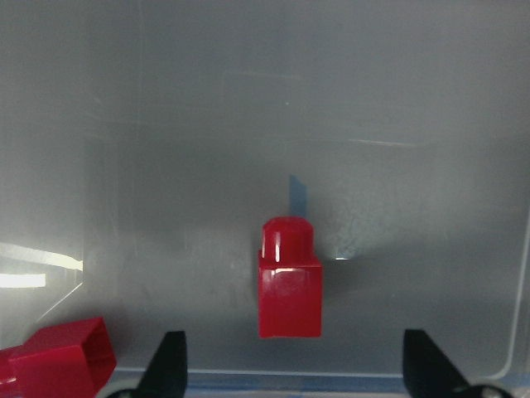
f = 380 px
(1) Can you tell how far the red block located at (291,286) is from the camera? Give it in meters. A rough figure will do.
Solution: Approximately 0.19 meters.
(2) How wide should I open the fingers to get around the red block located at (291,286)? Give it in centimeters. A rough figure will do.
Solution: Approximately 3 centimeters.
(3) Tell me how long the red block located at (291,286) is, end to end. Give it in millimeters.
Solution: Best guess, 60 millimeters.
